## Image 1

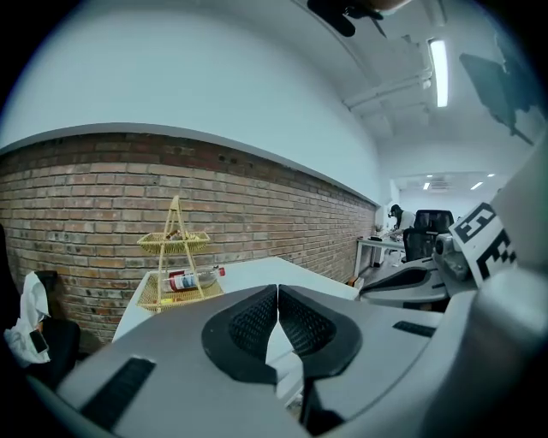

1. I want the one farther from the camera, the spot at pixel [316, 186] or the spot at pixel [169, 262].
spot at pixel [316, 186]
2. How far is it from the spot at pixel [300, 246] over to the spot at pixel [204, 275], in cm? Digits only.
81.3
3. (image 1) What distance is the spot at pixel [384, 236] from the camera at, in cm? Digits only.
183.6
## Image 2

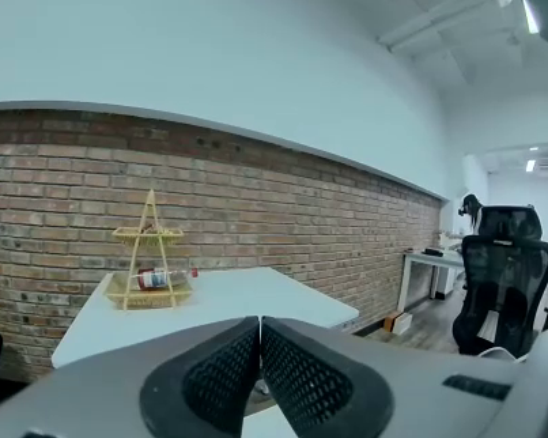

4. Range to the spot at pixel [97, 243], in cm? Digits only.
69.2
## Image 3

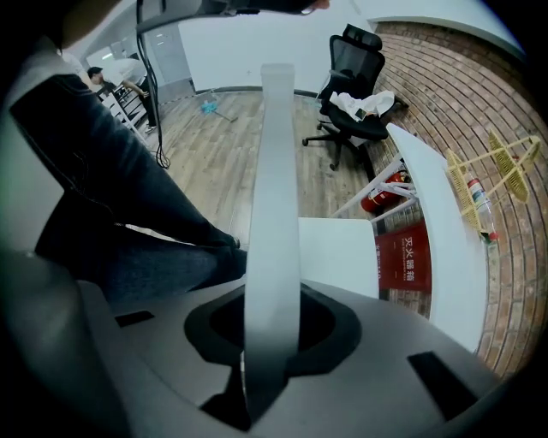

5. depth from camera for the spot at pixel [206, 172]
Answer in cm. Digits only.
103.9
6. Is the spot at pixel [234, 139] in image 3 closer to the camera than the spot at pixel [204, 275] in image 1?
No.
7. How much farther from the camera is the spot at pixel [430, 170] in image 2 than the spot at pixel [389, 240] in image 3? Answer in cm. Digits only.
136.5
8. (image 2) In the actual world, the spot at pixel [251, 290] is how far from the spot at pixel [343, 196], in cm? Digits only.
97.7
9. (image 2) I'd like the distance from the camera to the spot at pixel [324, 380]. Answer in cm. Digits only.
6.5
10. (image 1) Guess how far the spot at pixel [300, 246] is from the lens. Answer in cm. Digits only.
107.8
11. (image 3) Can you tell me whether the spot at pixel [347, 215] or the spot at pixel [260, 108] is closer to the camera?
spot at pixel [347, 215]
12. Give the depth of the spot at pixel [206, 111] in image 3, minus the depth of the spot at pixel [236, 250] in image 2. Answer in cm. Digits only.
33.8
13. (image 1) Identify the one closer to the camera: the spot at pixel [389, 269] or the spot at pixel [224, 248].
spot at pixel [224, 248]
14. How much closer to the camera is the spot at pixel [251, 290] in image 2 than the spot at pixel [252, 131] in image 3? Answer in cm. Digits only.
47.7
